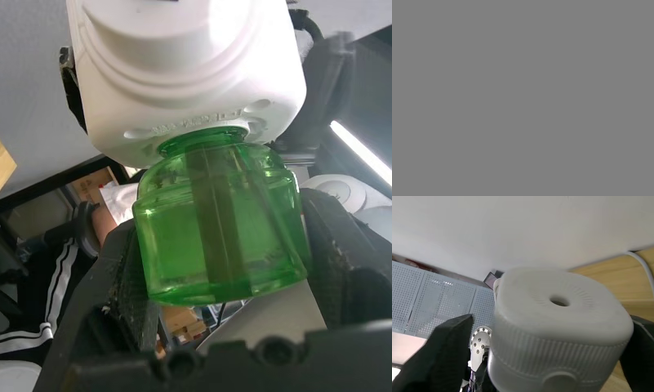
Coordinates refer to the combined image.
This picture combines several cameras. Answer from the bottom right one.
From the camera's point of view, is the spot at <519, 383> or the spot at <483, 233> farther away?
spot at <483, 233>
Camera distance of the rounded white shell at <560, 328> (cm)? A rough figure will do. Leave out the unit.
7
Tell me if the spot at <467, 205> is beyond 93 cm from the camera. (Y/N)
N
